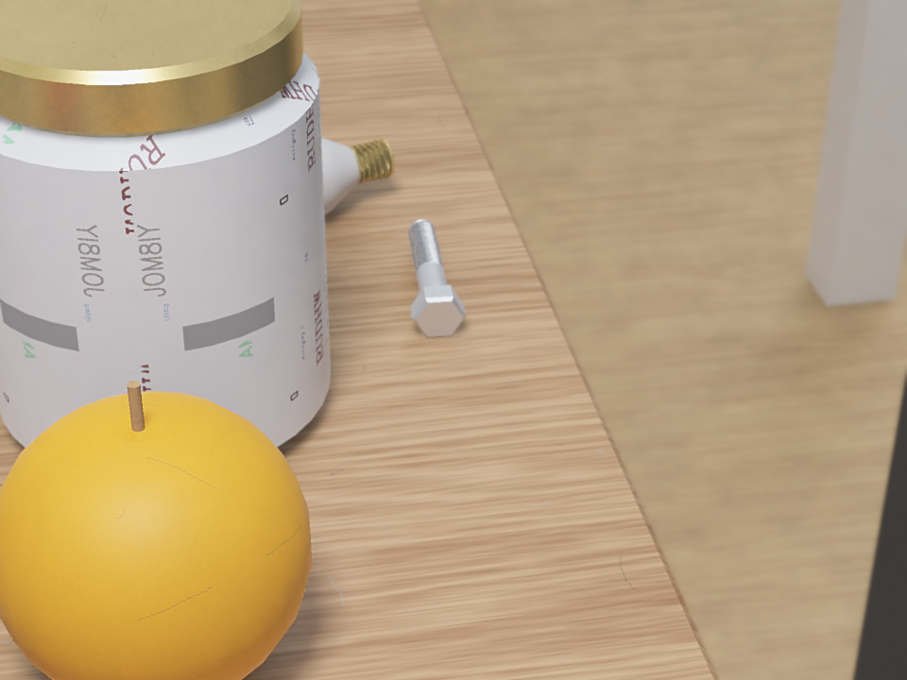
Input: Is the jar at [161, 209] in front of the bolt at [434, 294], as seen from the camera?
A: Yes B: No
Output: A: Yes
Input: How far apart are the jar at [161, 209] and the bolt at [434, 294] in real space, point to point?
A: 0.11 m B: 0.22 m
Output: A: 0.11 m
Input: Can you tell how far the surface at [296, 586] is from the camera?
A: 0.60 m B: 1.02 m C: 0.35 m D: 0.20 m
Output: C: 0.35 m
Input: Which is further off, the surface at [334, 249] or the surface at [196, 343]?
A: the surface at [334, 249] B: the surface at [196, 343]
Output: A: the surface at [334, 249]
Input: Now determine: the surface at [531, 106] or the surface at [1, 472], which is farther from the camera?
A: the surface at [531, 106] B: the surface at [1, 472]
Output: A: the surface at [531, 106]
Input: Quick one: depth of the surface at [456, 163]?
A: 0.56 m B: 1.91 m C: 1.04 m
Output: A: 0.56 m
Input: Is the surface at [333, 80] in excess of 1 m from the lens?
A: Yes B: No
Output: B: No
